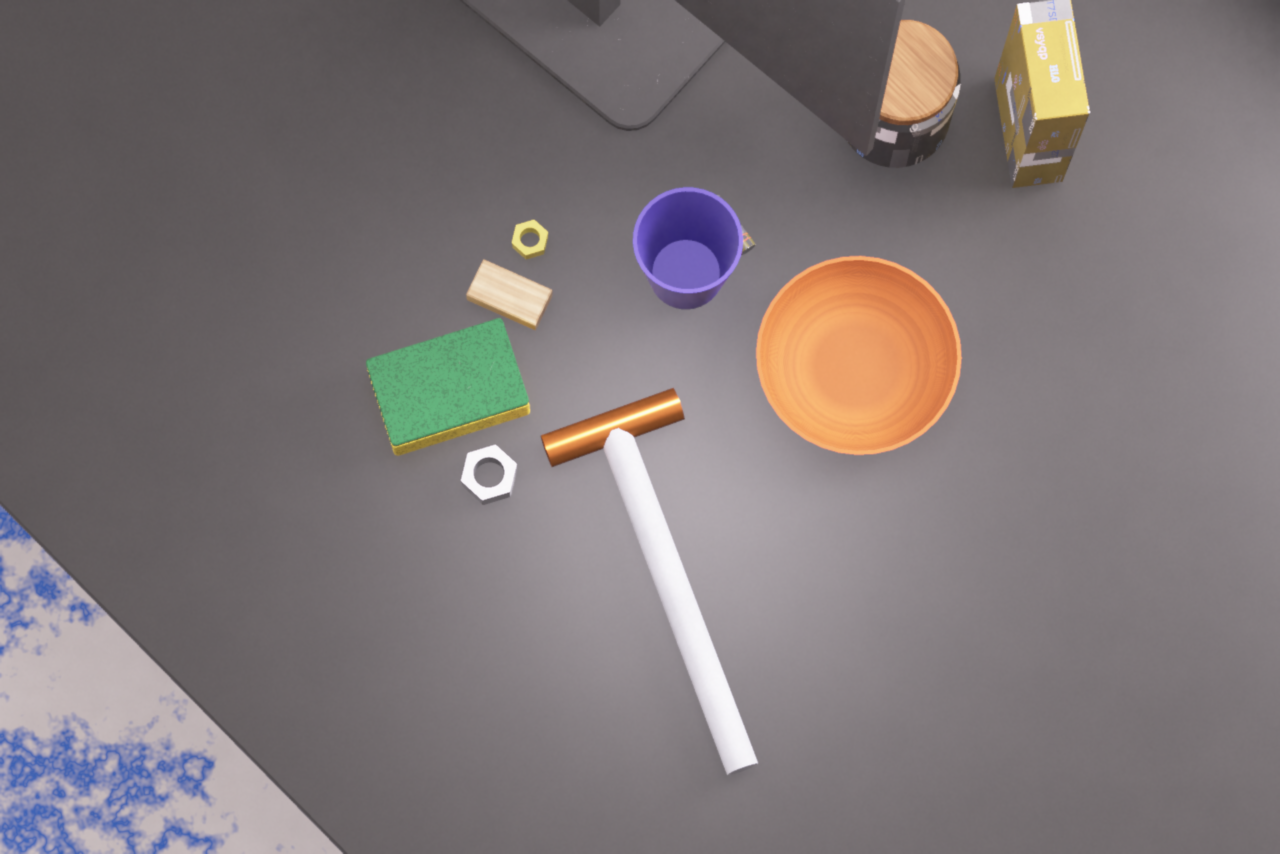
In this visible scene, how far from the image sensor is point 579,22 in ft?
9.46

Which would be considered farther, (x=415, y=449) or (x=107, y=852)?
(x=107, y=852)

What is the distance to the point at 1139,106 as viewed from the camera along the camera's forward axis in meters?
2.88

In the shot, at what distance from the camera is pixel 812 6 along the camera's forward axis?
2.56 m

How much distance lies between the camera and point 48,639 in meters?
3.73

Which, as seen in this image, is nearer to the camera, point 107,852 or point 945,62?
point 945,62

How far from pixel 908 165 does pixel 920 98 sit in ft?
0.36

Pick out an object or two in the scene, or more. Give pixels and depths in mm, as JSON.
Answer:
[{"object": "jar", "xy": [916, 98], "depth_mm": 2759}, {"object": "cup", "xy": [687, 246], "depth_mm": 2847}]

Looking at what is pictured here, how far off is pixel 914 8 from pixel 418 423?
529 mm

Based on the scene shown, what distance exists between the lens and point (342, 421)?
2.82 metres

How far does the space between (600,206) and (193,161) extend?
12.83 inches

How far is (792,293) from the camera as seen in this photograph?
2812mm

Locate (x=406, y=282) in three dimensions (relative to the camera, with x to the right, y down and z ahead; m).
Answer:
(-0.184, -0.114, 2.843)

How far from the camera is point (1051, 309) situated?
284.0 centimetres

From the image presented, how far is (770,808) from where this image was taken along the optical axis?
2748mm

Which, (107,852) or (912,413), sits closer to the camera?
(912,413)

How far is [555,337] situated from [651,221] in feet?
0.41

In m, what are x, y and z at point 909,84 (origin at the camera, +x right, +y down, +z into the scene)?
(0.206, -0.262, 2.761)
